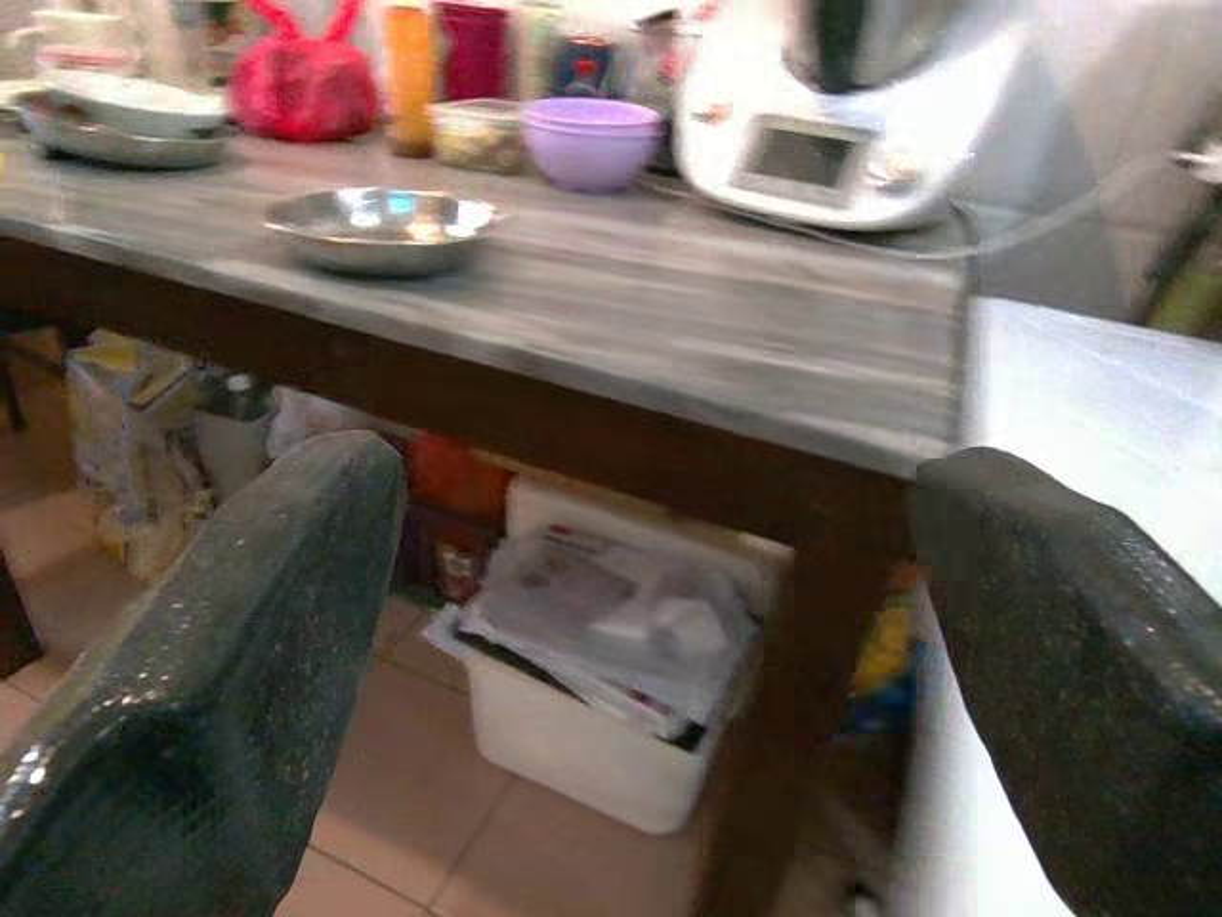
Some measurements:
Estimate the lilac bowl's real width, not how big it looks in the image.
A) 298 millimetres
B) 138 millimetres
B)
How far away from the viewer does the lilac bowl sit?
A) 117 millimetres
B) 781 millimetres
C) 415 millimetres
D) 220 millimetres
B)
